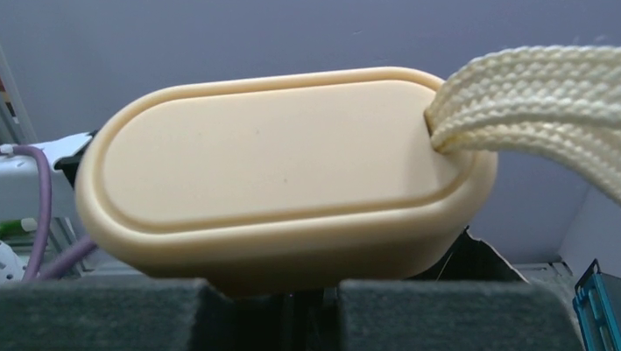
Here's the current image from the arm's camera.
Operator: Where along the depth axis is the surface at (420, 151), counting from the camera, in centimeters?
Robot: 6.8
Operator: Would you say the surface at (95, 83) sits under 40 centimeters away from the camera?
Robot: No.
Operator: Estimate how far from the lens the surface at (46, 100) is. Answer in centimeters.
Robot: 64.3
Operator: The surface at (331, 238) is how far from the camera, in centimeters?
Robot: 6.2
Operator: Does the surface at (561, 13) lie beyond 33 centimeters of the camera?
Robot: Yes.
